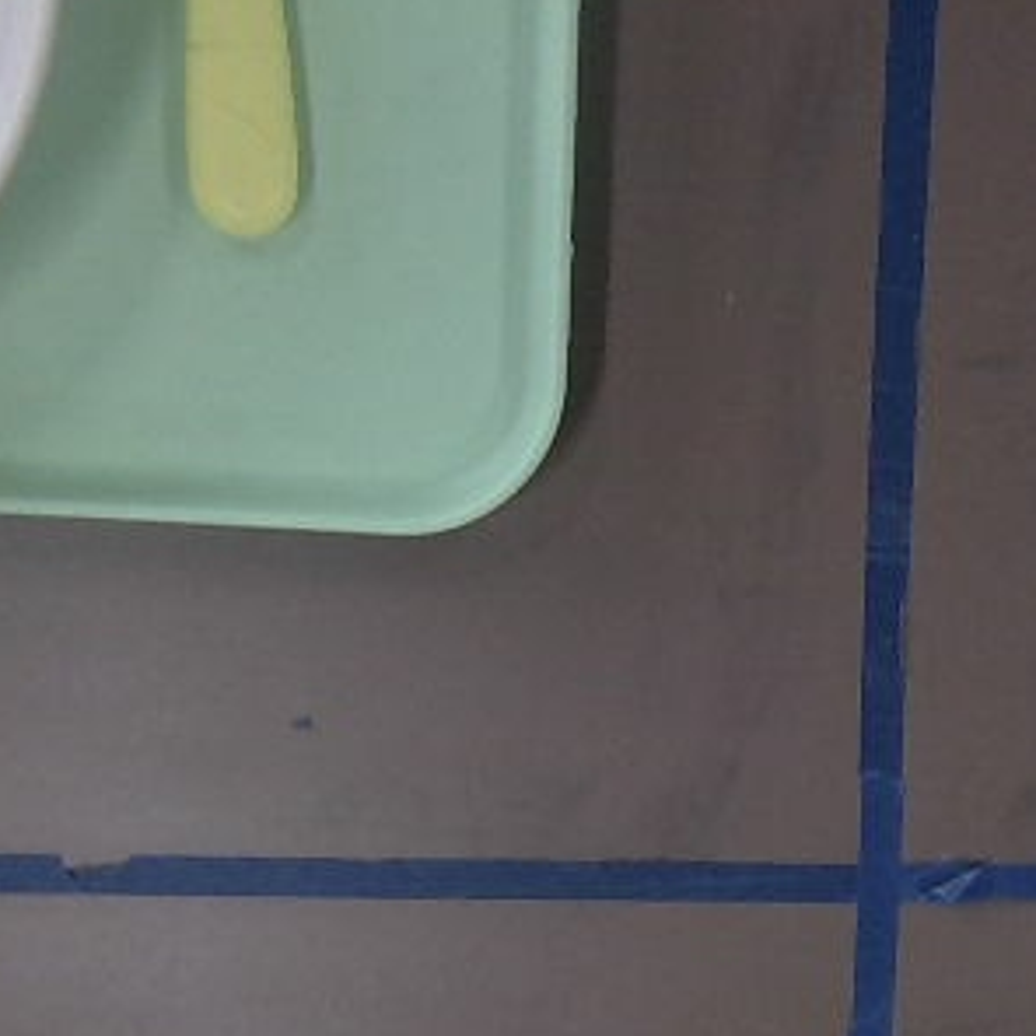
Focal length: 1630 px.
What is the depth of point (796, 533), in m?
0.359
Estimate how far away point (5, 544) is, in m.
0.358
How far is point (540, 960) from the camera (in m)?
0.383
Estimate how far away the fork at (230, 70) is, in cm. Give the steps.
Physical size ≈ 2.2 cm
Endpoints: (187, 70), (295, 70)
Size in pixels = 295 − 187 = 108 px
Distance = focal length × physical size / size in pixels = 1630 × 2.2 / 108 = 33.2 cm
